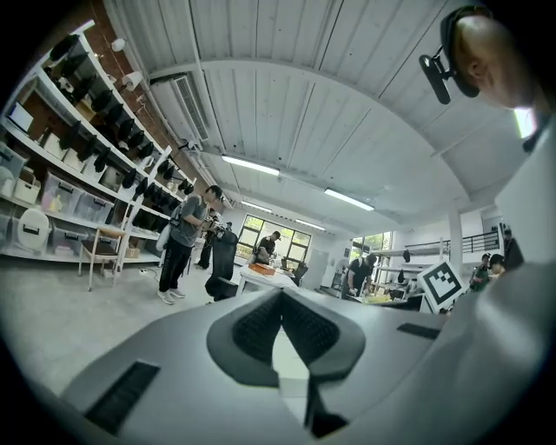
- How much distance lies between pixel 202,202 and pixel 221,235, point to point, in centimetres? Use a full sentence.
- Pixel 221,235 lies at a distance from pixel 202,202 of about 51.1 cm.
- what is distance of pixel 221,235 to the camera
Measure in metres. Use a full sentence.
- Along the camera's viewing axis, pixel 221,235 is 1.543 m out.
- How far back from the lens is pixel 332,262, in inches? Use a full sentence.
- Pixel 332,262 appears at a camera distance of 197.2 in.
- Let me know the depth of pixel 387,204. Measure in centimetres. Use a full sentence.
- From where the picture was taken, pixel 387,204 is about 270.7 cm away.
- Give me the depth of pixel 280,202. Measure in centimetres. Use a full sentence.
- From where the picture was taken, pixel 280,202 is about 459.0 cm away.
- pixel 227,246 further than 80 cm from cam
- yes
